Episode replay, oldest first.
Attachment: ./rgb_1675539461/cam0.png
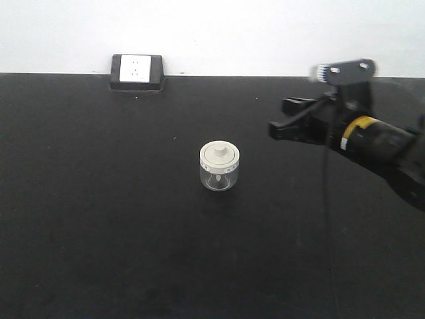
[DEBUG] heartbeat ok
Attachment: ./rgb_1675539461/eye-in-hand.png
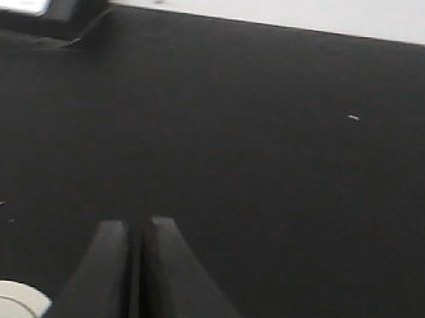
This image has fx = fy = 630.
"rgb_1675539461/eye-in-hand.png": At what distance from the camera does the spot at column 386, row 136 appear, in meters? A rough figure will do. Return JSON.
{"result_m": 0.51}
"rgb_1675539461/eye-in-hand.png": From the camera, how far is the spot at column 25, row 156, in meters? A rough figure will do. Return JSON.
{"result_m": 0.49}
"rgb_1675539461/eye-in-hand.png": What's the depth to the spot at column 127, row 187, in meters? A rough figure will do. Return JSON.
{"result_m": 0.47}
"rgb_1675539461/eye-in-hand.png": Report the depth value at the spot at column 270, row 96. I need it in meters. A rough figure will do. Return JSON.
{"result_m": 0.55}
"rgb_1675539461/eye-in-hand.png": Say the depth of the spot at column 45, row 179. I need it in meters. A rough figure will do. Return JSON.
{"result_m": 0.47}
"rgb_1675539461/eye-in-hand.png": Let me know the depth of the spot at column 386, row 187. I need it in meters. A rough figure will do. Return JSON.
{"result_m": 0.47}
